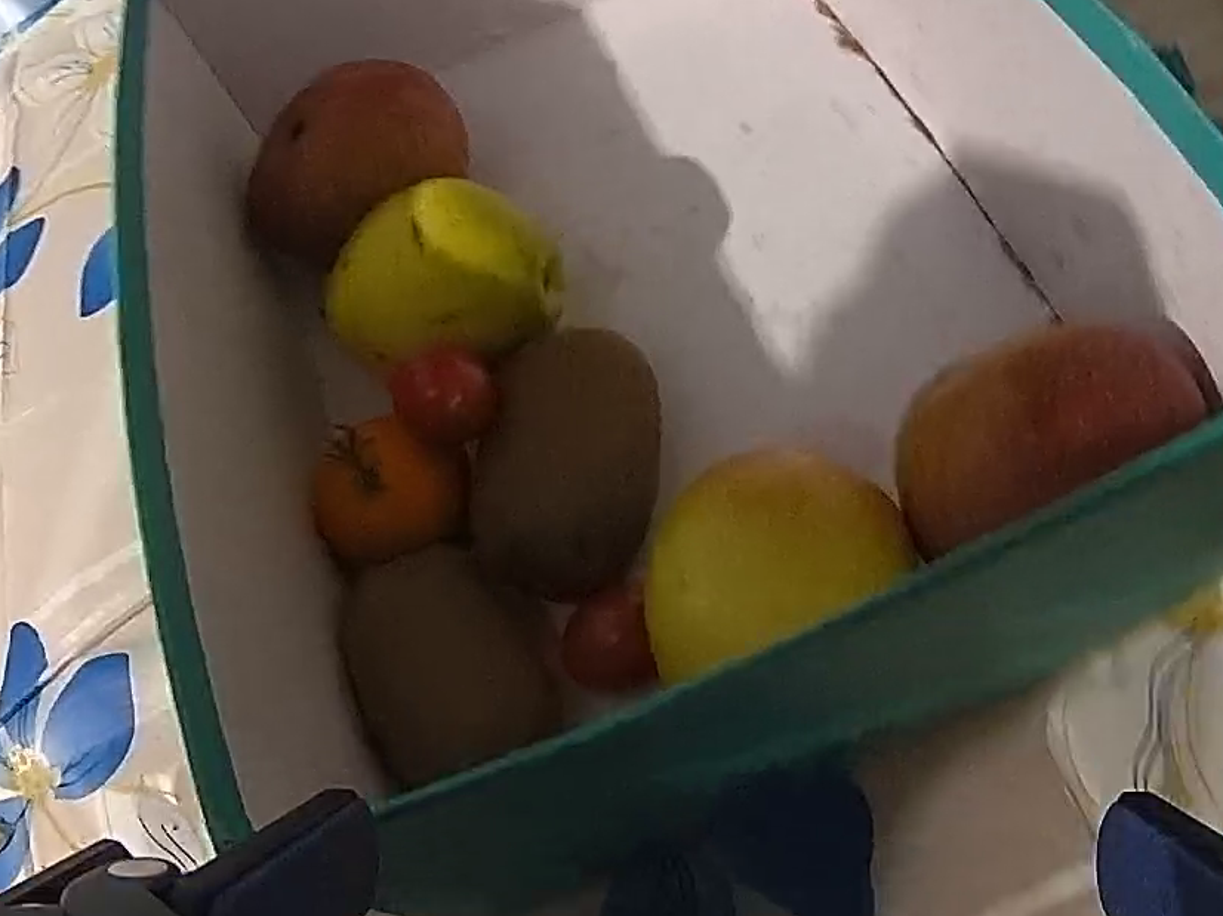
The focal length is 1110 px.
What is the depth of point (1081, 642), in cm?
23.9
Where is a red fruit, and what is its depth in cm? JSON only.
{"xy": [1029, 418], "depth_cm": 20.5}
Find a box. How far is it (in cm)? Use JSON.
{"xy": [823, 136], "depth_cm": 33.0}
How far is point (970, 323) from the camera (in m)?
0.30
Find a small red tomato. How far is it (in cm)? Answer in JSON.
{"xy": [444, 391], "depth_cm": 25.7}
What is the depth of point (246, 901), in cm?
9.3
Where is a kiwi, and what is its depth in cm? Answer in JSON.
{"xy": [569, 458], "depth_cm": 25.9}
